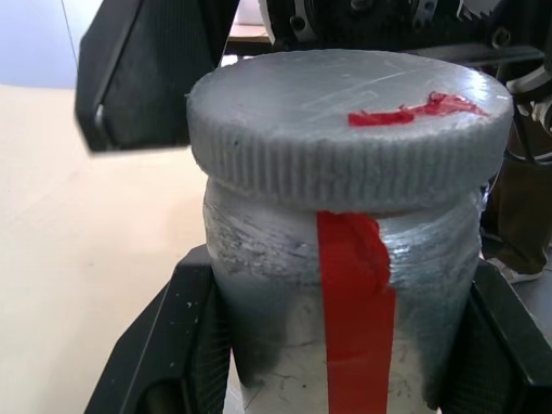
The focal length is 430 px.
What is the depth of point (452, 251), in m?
0.061
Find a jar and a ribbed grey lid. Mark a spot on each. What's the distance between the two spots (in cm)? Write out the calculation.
Jar: pixel (355, 322), depth ≈ 6.1 cm
Ribbed grey lid: pixel (349, 115), depth ≈ 5.7 cm
Offset in the image plane ≈ 2.9 cm
Depth offset = 6.1 - 5.7 = 0.4 cm
Straight-line distance = √(offset in the image plane² + depth offset²) = √(2.9² + 0.4²) = 2.9 cm
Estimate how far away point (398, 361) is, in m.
0.066
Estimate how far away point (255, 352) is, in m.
0.072
